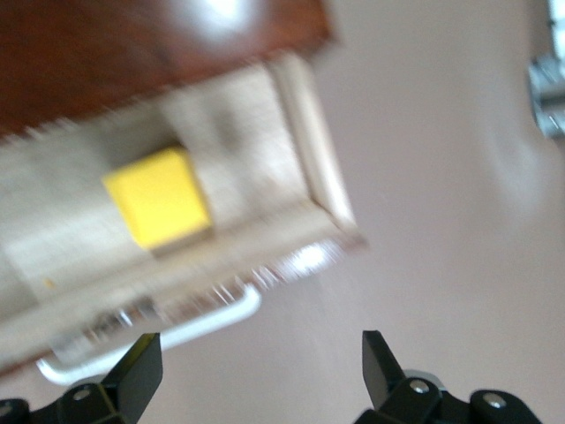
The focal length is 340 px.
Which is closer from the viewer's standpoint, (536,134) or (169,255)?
(169,255)

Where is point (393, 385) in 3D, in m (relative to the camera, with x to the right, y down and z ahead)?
(0.036, 0.057, 0.112)

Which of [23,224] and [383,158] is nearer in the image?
[23,224]

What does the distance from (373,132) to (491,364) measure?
1.231ft

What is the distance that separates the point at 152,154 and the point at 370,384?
0.709 feet

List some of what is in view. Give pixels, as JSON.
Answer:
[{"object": "white handle", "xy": [177, 331]}]

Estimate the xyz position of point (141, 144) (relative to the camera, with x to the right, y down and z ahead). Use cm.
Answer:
(-10.8, -5.2, 25.7)

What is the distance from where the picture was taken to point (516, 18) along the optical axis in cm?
40.9

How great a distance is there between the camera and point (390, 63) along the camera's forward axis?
1.293ft

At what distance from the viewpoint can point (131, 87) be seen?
168 mm

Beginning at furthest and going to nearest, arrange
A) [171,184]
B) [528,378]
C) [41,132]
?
[528,378] > [171,184] > [41,132]

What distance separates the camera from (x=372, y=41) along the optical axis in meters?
0.39

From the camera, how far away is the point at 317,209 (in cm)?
27.2

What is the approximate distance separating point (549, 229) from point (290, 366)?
0.40 metres

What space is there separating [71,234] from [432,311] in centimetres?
42.8

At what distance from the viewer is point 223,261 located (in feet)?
0.81

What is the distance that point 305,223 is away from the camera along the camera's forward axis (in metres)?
0.26

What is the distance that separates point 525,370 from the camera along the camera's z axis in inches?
19.54
